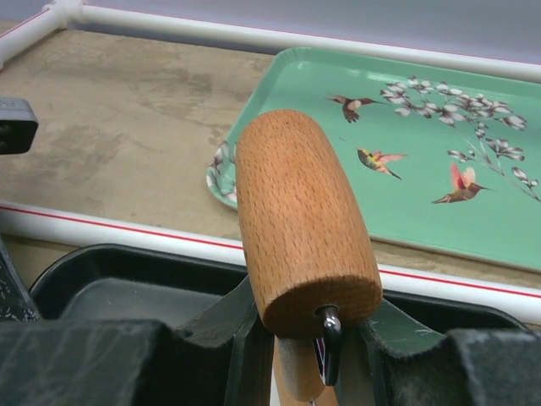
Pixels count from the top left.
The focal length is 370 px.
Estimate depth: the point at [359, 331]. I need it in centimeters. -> Somewhere near 7.9cm.
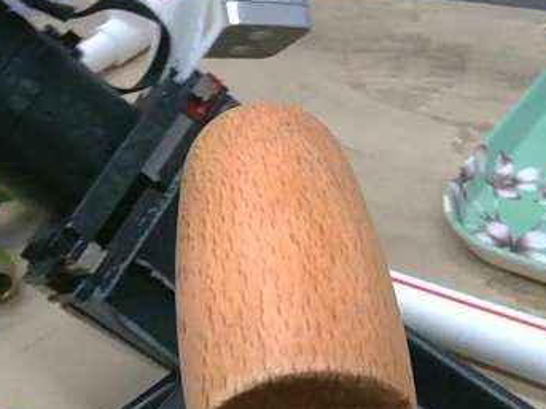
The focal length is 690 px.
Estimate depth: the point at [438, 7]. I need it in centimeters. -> Somewhere near 58.9cm.
